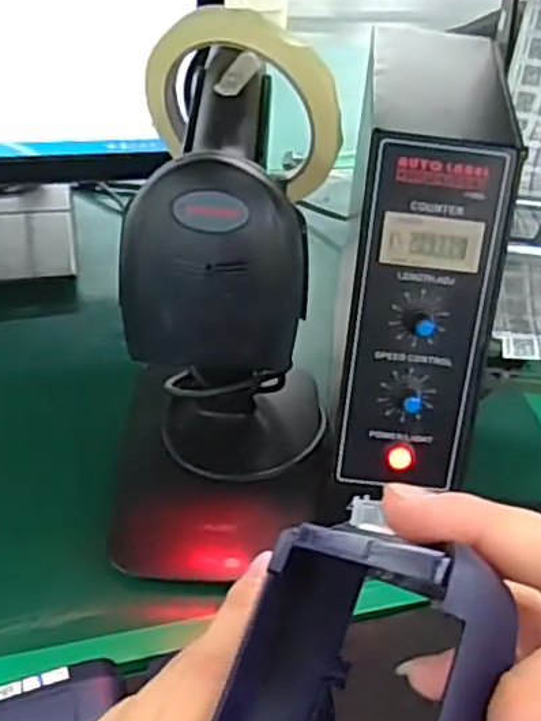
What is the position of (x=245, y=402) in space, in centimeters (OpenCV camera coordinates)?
(-1.5, 2.7, 49.3)

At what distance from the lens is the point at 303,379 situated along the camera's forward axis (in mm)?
515

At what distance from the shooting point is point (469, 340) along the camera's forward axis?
1.270 ft

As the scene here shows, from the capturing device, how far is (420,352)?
1.274ft

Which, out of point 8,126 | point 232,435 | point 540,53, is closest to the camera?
point 540,53

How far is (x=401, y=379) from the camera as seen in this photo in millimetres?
394

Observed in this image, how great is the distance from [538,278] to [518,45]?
128mm

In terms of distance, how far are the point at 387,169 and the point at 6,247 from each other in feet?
1.288

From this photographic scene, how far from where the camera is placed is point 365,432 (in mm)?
403

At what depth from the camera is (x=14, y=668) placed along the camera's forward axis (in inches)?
15.77

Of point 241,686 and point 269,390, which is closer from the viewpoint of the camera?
point 241,686

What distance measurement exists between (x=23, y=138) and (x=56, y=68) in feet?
0.177

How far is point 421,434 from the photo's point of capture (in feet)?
1.312

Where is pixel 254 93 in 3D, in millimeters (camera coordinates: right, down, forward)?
(-6, -117, 351)

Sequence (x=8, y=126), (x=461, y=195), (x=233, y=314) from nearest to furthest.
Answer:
1. (x=233, y=314)
2. (x=461, y=195)
3. (x=8, y=126)

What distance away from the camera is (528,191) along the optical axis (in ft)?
1.486

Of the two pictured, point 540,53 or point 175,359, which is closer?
point 175,359

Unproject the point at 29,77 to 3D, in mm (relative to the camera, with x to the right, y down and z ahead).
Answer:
(-165, -195, 564)

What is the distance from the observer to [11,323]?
0.650m

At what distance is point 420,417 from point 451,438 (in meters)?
0.021

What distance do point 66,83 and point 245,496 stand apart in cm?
32.3

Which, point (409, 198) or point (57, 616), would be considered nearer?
point (409, 198)

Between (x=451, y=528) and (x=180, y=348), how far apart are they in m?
0.175
